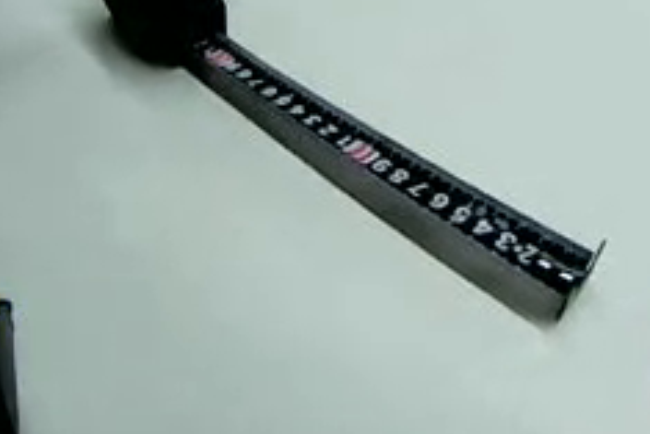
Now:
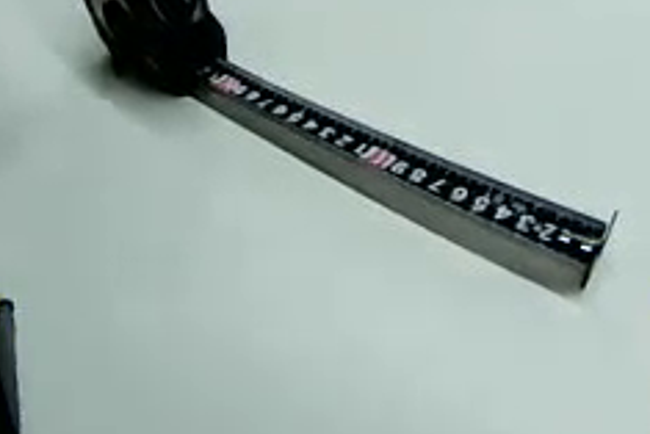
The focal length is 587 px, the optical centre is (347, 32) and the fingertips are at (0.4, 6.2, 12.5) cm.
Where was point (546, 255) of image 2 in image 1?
[523, 280]
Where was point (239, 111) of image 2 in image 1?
[229, 89]
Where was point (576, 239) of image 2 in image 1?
[557, 265]
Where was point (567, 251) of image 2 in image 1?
[545, 278]
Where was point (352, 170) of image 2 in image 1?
[333, 162]
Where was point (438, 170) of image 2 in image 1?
[421, 172]
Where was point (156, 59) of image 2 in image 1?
[150, 27]
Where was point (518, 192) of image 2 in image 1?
[503, 207]
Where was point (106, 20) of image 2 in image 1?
out of view
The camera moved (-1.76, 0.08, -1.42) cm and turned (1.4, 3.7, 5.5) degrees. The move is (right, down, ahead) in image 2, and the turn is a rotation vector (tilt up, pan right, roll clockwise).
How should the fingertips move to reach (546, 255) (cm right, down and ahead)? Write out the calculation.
Match in image 1: (523, 280)
Lens distortion: large, but it mostly cancels out here
Corrected for the turn = (523, 280) rotated by (-1.4, -3.7, -5.5) degrees = (507, 276)
Shift in x = 507 − 546 = -39 px
Pixels from centre = 507 − 347 = 160 px
Depth = (focal length × move right − pixels from centre × move ahead) ÷ shift = (587 × (-1.76) − 160 × (-1.42)) ÷ (-39) = (-1033.12 − (-227.2)) ÷ (-39) = -805.92 ÷ (-39) = 20.7 cm
Right of the camera ≈ 7.7 cm
Down from the camera ≈ 8.6 cm
Offset = (right, down, depth) − fingertips = (7.7, 8.6, 20.7) − (0.4, 6.2, 12.5) = (7.3, 2.4, 8.2) cm
Would the fingertips close on that exact spot? no
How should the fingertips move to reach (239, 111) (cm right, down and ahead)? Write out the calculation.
Match in image 1: (229, 89)
Lens distortion: small
Corrected for the turn = (229, 89) rotated by (-1.4, -3.7, -5.5) degrees = (195, 118)
Shift in x = 195 − 239 = -44 px
Pixels from centre = 195 − 347 = -152 px
Depth = (focal length × move right − pixels from centre × move ahead) ÷ shift = (587 × (-1.76) − (-152) × (-1.42)) ÷ (-44) = (-1033.12 − 215.84) ÷ (-44) = -1248.96 ÷ (-44) = 28.4 cm
Right of the camera = (x − centre x) × depth ÷ focal length = (239 − 347) × 28.4 ÷ 587 = -5.2 cm
Down from the camera = (y − centre y) × depth ÷ focal length = (111 − 32) × 28.4 ÷ 587 = 3.8 cm
Offset = (right, down, depth) − fingertips = (-5.2, 3.8, 28.4) − (0.4, 6.2, 12.5) = (-5.6, -2.4, 15.9) cm
Would the fingertips close on that exact spot? no
